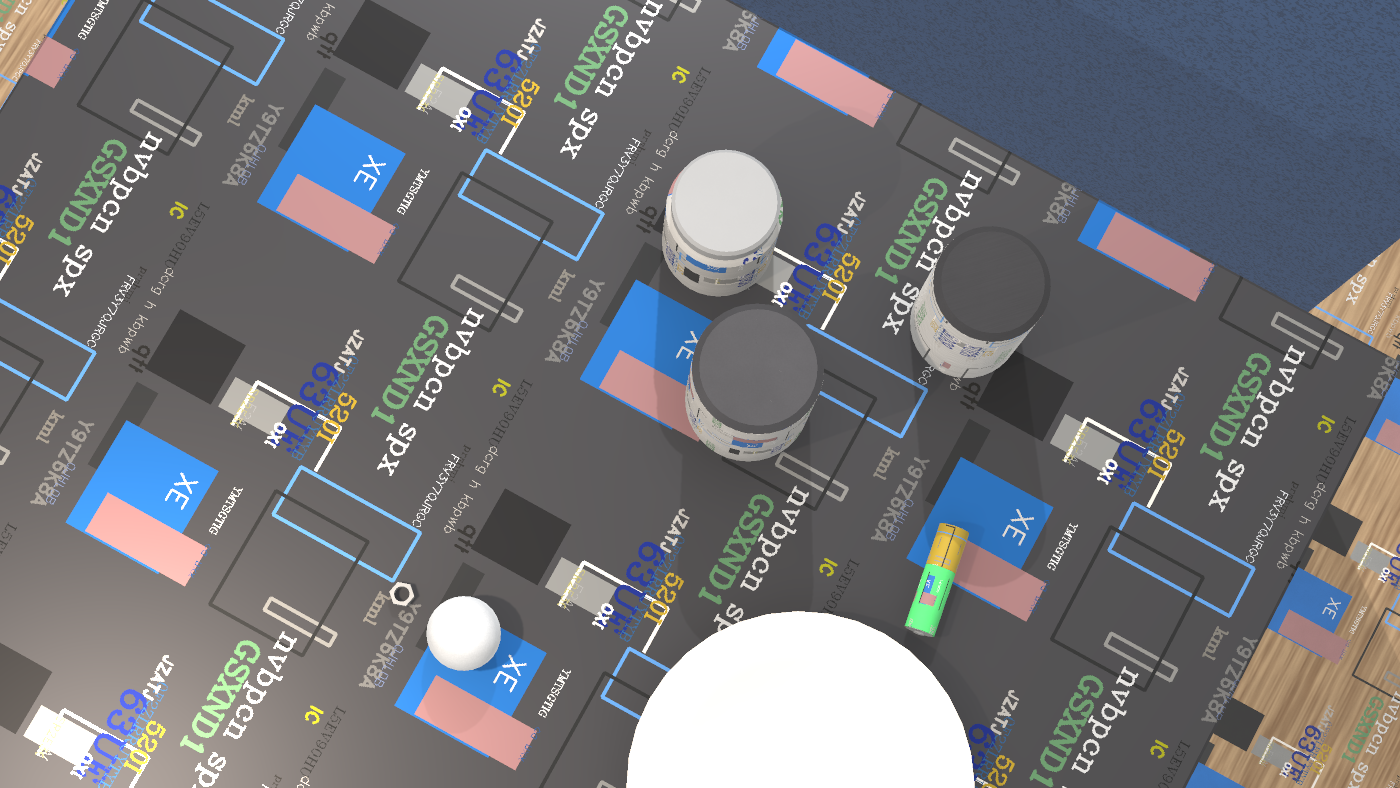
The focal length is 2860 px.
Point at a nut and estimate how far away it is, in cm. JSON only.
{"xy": [394, 590], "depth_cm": 166.3}
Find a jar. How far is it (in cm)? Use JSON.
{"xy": [721, 223], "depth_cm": 160.9}
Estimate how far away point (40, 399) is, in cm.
168.1
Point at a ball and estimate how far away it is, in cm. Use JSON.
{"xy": [463, 633], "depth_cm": 162.5}
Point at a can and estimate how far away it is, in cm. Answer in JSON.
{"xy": [979, 301], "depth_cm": 159.0}
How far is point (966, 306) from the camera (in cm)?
158.9
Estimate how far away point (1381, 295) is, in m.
2.56
